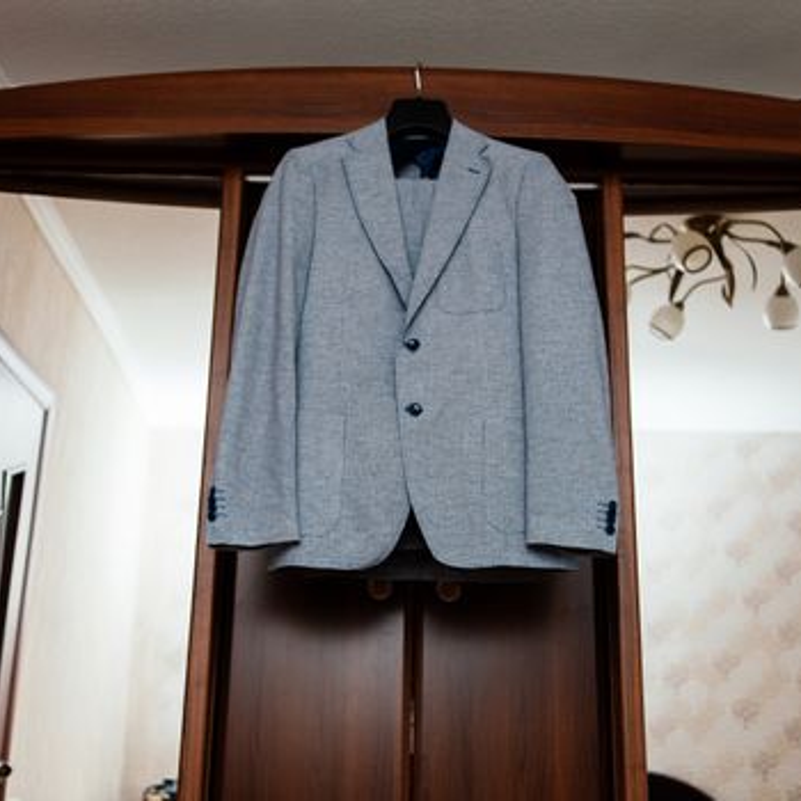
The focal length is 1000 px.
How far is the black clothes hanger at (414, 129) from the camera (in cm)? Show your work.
Edges: (422, 68), (395, 174)
Real size ≈ 19.3 cm
Apparent size = √((422 - 395)² + (174 - 68)²) = 109 px
Depth = focal length · real size / apparent size = 1000 · 19.3 / 109 = 177.1 cm
